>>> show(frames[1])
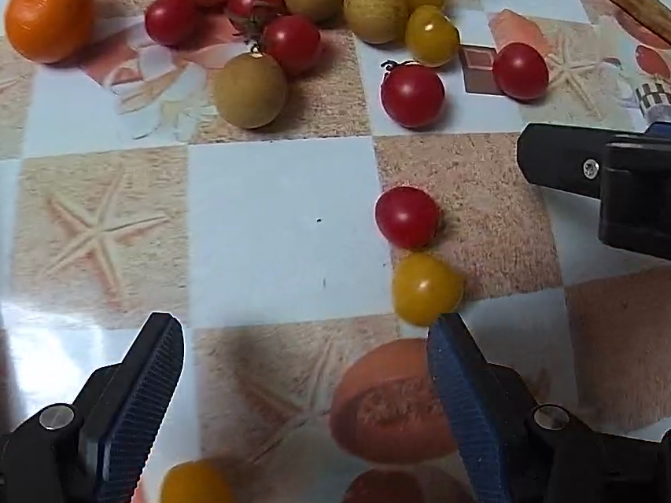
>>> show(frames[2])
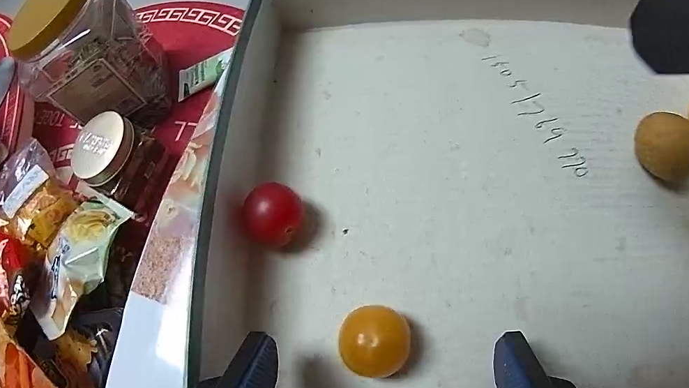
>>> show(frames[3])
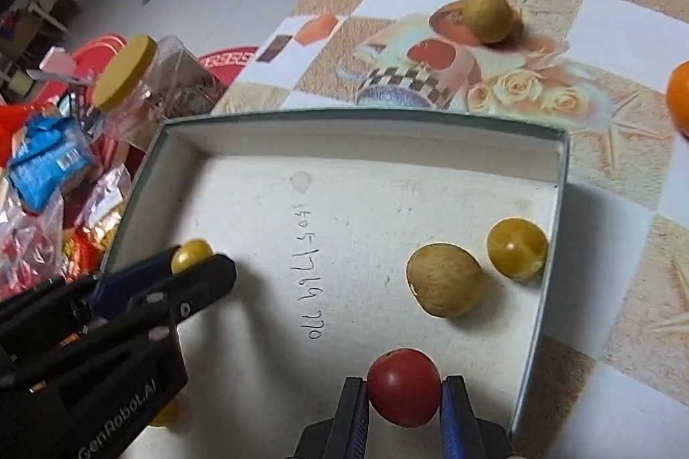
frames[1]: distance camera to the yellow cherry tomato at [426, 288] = 13.9 cm
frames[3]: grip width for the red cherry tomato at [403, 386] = 2.2 cm
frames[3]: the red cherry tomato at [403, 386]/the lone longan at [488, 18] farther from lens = the lone longan
